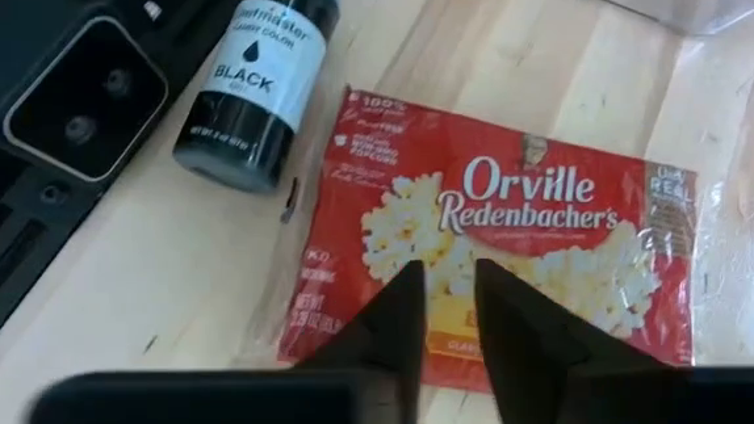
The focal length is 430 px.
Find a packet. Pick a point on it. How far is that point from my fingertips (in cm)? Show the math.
Where the fingertips would meet: at (460, 283), depth ≈ 10.9 cm
Packet: at (453, 189), depth ≈ 16.4 cm
Forward = object depth - fingertip depth = 16.4 - 10.9 = 5.5 cm
Right of the fingertips ≈ 0.3 cm
Down from the fingertips ≈ -2.6 cm
Total distance = √(forward² + right² + down²) = √(5.5² + 0.3² + (-2.6)²) = 6.1 cm
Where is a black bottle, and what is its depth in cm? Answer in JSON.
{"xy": [246, 113], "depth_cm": 13.8}
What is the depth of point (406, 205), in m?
0.16
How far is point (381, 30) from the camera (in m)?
0.19
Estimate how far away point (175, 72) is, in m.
0.16
